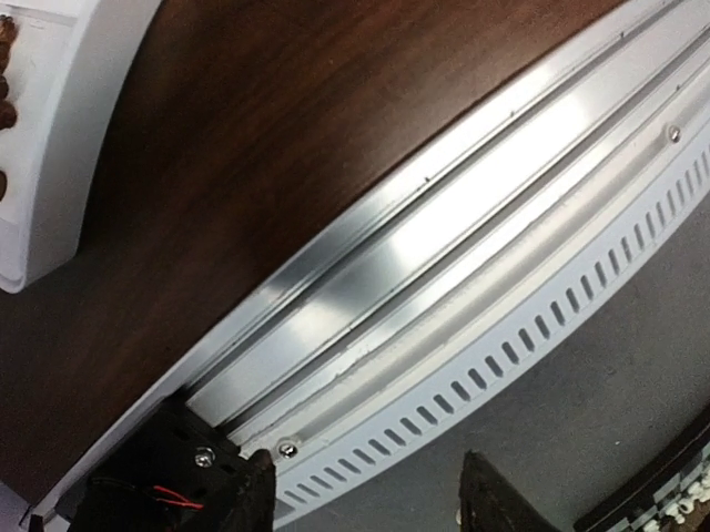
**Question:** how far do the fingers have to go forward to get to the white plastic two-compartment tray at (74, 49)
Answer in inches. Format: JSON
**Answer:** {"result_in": 1.6}

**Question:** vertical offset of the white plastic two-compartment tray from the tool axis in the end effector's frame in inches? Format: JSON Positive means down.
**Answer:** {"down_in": -4.8}

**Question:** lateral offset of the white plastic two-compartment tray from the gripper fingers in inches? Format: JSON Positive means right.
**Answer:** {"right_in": -3.8}

